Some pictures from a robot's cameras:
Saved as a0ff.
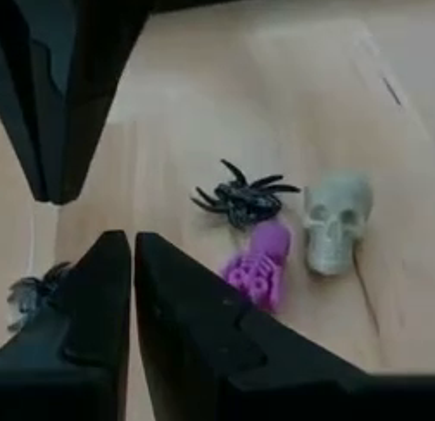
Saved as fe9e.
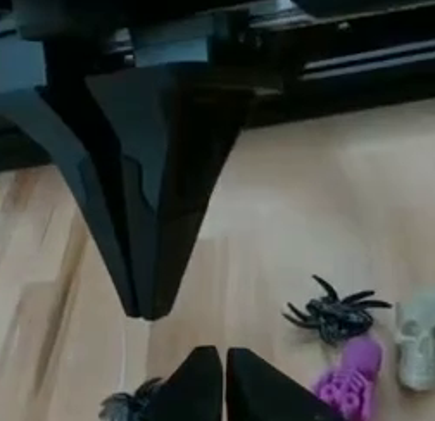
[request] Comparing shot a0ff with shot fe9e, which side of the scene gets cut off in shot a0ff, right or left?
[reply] left
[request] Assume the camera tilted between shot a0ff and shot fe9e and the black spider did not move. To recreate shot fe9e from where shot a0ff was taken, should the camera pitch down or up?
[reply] up
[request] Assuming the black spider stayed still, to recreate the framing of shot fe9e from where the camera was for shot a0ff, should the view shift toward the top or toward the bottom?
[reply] toward the top
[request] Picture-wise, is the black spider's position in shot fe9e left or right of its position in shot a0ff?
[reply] right
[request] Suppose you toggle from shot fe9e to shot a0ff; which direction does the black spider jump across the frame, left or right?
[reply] left
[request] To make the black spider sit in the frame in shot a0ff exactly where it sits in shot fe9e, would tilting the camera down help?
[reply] no
